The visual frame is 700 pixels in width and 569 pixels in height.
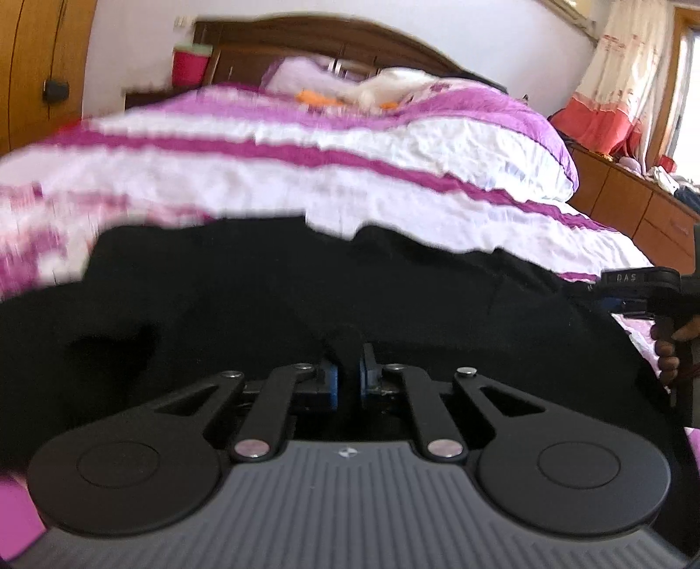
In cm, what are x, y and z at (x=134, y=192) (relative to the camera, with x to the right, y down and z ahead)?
(-22.8, -8.7, 28.5)

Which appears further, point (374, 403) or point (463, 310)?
point (463, 310)

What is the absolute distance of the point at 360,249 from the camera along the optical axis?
0.281 metres

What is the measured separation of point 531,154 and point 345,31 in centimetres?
148.7

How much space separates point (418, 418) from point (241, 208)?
285 millimetres

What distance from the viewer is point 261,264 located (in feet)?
0.720

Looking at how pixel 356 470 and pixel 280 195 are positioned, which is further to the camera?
pixel 280 195

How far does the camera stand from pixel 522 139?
850 mm

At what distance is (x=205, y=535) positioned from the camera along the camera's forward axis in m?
0.034

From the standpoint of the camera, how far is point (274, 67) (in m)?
1.612

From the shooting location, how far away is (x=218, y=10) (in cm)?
145.5

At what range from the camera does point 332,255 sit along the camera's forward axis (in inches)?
10.16

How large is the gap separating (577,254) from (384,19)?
200.4cm

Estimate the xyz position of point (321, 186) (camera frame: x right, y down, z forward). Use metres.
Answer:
(-0.034, -0.110, 0.399)

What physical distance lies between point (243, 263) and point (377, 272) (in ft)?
0.336

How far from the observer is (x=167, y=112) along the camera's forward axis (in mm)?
798

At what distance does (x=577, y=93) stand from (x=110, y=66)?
3461 millimetres

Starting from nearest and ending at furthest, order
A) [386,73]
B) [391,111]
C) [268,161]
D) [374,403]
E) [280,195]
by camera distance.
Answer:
[374,403] → [280,195] → [268,161] → [391,111] → [386,73]

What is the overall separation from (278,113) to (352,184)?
78.6 centimetres

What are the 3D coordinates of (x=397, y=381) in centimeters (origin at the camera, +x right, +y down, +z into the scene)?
(1.6, 3.4, 10.1)

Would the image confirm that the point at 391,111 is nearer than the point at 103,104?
Yes

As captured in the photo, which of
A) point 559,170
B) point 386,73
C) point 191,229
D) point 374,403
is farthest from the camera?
point 386,73

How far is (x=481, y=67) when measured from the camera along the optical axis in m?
1.822
